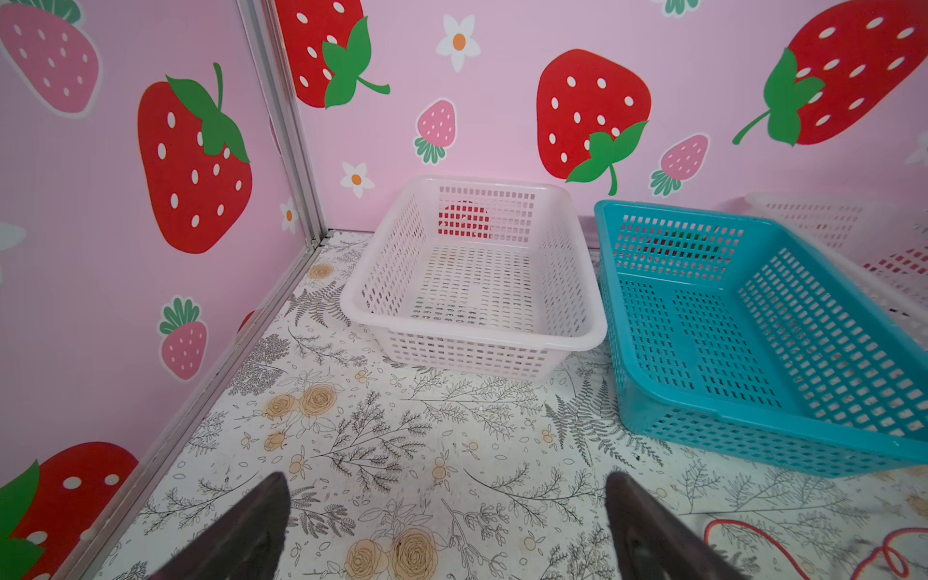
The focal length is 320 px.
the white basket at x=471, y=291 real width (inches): 10.4
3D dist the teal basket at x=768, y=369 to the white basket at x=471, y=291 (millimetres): 385
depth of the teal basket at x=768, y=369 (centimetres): 40.1
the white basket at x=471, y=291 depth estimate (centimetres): 49.3
